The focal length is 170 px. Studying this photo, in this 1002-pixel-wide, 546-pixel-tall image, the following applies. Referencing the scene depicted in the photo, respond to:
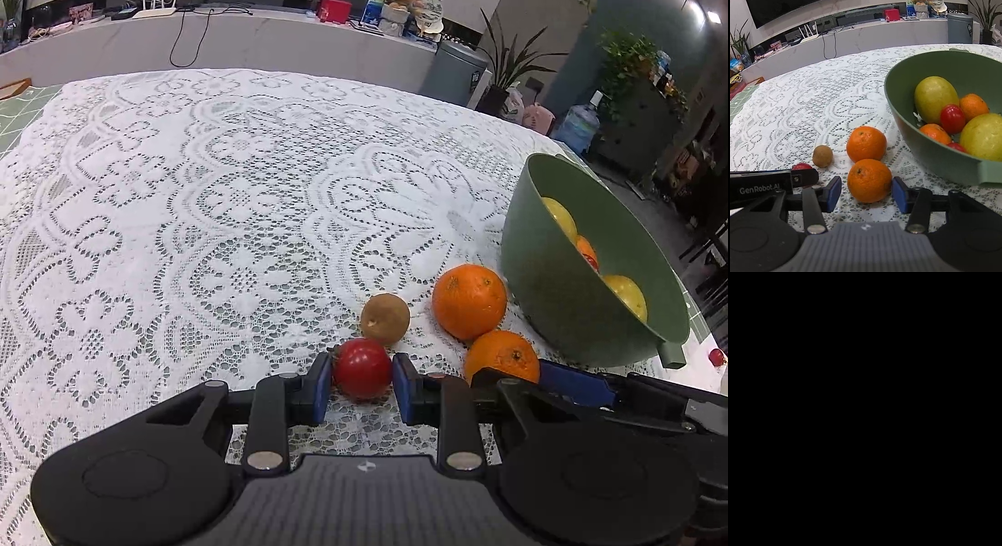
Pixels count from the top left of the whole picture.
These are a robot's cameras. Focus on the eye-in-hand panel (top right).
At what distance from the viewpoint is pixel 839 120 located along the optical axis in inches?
10.56

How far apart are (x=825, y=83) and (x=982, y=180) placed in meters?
0.372

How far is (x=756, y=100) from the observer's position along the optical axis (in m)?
0.437

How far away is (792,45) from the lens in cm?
151.4

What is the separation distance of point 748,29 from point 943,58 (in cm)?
229.3

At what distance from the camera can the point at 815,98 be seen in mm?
341

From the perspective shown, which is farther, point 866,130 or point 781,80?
point 781,80

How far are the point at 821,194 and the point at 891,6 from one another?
1.938m

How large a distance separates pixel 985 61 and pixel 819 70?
0.419m

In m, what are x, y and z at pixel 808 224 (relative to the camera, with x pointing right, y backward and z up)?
(-0.023, -0.059, -0.035)

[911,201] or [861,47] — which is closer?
[911,201]

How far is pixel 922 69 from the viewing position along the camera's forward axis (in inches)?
8.41

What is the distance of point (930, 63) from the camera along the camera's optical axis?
213mm

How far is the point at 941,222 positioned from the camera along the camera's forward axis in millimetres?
130

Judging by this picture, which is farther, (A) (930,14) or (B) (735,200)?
(A) (930,14)

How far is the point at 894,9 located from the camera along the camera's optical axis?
133.8 cm

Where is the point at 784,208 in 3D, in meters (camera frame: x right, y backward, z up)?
(-0.041, -0.073, -0.036)
